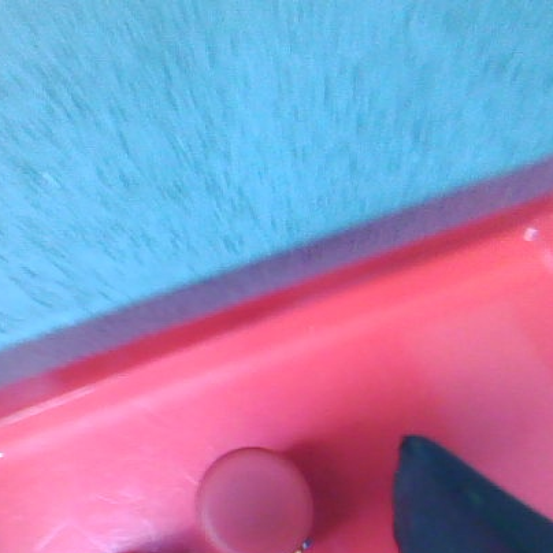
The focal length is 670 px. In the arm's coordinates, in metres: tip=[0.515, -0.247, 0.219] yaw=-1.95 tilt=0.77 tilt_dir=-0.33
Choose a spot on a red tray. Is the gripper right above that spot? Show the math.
Red tray: at (474, 336)
Where the gripper would land: (215, 548)
Gap right in the image ≈ 0.116 m
Gap up in the image ≈ 0.092 m
Image right, in the arm's axes = (cos(yaw), sin(yaw)) = (cos(-1.95), sin(-1.95)) = (-0.370, -0.929)
Image up, in the arm's axes = (-sin(yaw), cos(yaw)) = (0.929, -0.370)
Move = gap right × image right + gap up × image up = 0.116 × (-0.370, -0.929) + 0.092 × (0.929, -0.370) = (0.043, -0.142) m
Goal = tip + move = (0.515, -0.247) + (0.043, -0.142) = (0.558, -0.389) m
Distance to move = √(0.043² + (-0.142)²) = 0.148 m
Lined up (within 0.02 m)? 0.148 ≥ 0.02, so no
